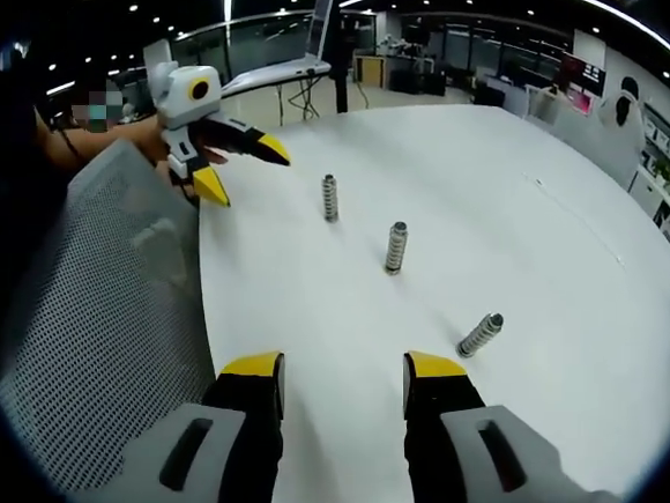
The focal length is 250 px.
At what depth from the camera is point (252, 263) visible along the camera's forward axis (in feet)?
0.840

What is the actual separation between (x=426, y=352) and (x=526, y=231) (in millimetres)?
236

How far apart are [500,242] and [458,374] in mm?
243

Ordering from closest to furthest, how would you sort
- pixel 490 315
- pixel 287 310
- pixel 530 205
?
pixel 490 315, pixel 287 310, pixel 530 205

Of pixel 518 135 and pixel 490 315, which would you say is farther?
pixel 518 135

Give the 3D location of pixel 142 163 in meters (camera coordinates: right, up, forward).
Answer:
(-0.270, 0.123, 0.249)

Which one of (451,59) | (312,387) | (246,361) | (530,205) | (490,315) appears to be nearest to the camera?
(246,361)

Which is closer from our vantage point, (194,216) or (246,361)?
(246,361)

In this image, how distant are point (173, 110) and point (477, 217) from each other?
391 mm

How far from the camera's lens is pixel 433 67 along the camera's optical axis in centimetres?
359.6

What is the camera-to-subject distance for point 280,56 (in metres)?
3.675

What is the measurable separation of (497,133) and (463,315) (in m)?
0.639

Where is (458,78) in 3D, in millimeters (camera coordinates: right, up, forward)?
(2475, 3487, 3554)

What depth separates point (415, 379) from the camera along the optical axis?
7.8 centimetres

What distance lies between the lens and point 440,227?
0.276 metres

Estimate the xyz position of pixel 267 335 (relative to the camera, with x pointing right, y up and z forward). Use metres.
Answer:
(-0.058, -0.073, 0.197)

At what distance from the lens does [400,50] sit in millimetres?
3604

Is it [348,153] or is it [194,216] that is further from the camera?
[348,153]

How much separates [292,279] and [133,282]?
6.71 inches

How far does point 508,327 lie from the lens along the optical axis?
0.587ft

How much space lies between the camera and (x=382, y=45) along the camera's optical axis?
3.665 metres

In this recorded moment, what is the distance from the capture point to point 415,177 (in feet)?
1.169

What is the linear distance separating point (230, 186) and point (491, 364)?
42.7 centimetres
